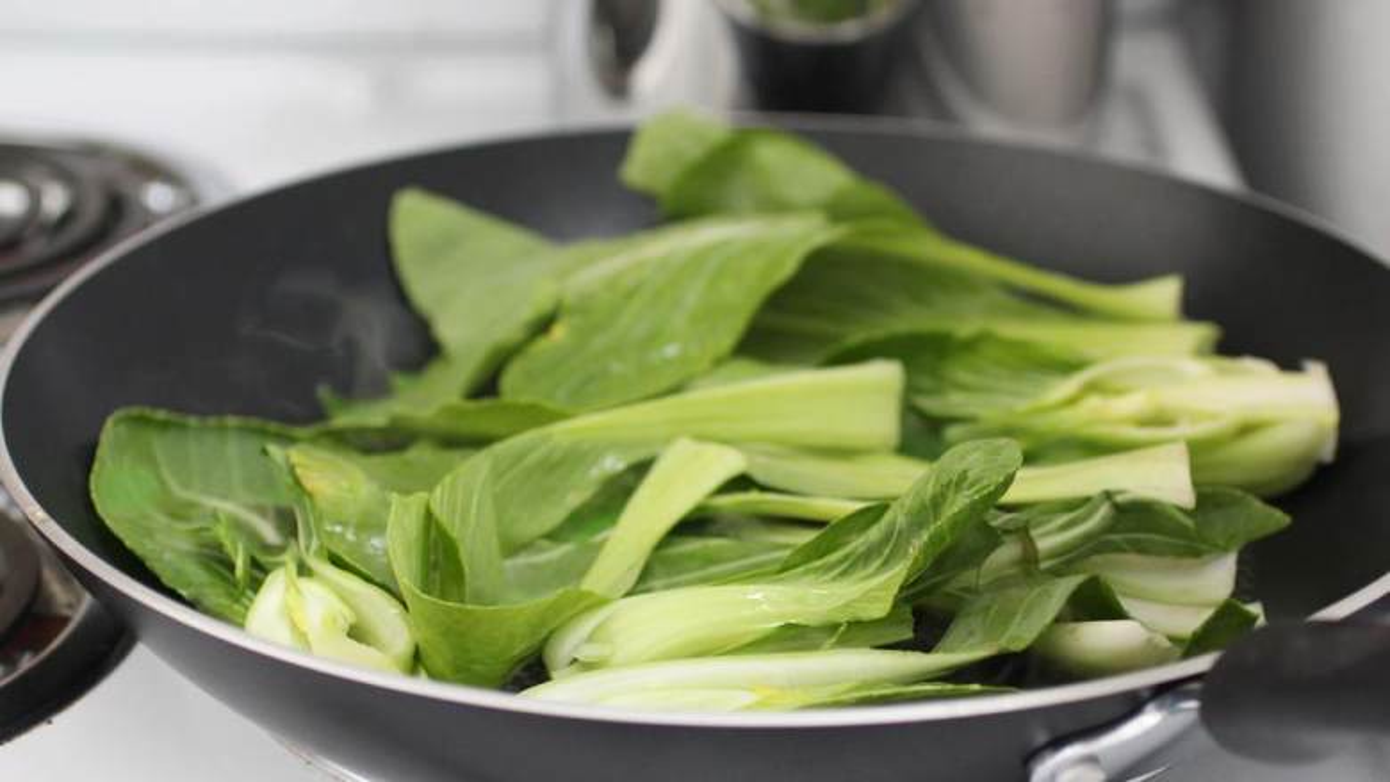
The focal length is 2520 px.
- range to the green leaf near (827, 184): 0.527 m.
